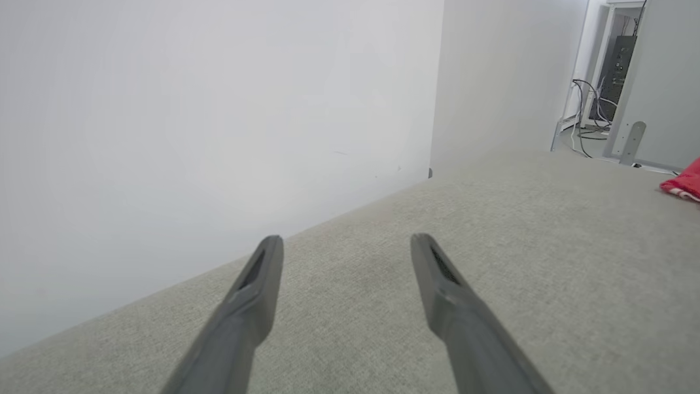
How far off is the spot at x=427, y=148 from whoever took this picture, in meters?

0.705

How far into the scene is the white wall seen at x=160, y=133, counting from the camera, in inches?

13.8

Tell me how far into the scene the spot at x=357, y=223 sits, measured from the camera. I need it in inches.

13.0

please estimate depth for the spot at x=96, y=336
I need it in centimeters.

22.4

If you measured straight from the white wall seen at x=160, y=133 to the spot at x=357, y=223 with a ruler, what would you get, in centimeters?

23.5

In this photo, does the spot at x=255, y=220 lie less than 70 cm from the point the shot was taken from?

yes

